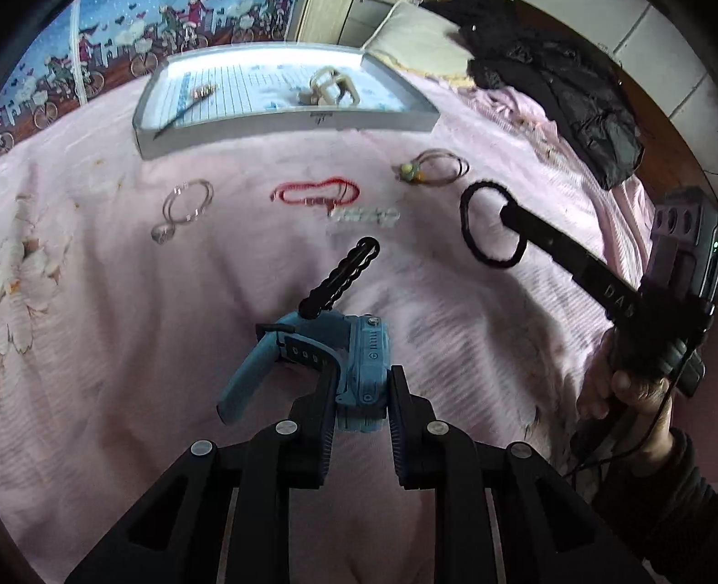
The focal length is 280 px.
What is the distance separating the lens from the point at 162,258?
160 millimetres

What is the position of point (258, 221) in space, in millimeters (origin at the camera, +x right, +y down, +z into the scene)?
(-74, -52, 193)

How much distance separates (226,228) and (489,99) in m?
0.684

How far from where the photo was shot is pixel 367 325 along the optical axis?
5.11 inches

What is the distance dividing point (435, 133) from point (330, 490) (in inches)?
15.71

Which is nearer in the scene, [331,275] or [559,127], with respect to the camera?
[331,275]

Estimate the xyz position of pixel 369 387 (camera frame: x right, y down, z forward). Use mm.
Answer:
(4, 37, 103)

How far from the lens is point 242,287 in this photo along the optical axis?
0.535 ft

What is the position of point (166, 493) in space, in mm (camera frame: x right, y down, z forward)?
(-48, 49, 43)

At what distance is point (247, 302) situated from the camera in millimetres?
159

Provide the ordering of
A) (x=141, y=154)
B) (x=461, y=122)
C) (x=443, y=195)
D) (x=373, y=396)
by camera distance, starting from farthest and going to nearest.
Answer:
1. (x=461, y=122)
2. (x=443, y=195)
3. (x=141, y=154)
4. (x=373, y=396)

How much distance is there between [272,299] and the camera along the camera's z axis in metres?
0.164

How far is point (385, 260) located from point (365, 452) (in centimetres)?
13.1

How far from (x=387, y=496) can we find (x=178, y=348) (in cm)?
14.1

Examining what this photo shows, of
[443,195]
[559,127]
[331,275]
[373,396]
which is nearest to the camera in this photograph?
[373,396]

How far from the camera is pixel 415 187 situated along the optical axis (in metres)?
0.265

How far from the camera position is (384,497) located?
118 millimetres

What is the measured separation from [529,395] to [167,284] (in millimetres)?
276

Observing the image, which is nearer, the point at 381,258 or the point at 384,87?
the point at 381,258

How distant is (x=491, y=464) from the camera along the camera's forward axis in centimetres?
6.0

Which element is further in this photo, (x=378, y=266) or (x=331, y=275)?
(x=378, y=266)

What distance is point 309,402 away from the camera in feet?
0.285

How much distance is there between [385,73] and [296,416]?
491mm
